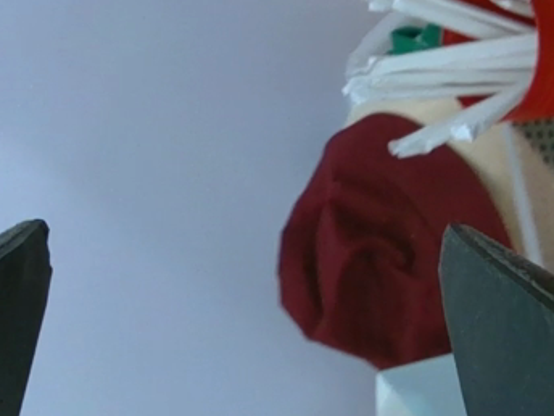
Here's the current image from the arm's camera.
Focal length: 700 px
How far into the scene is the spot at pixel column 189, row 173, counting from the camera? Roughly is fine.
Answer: 73 cm
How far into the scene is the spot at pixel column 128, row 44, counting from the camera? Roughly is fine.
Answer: 74 cm
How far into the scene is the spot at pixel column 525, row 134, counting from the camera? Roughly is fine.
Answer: 55 cm
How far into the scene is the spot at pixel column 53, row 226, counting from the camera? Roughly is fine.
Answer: 69 cm
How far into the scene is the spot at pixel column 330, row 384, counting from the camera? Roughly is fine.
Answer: 73 cm
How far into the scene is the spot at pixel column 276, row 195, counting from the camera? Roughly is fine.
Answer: 75 cm
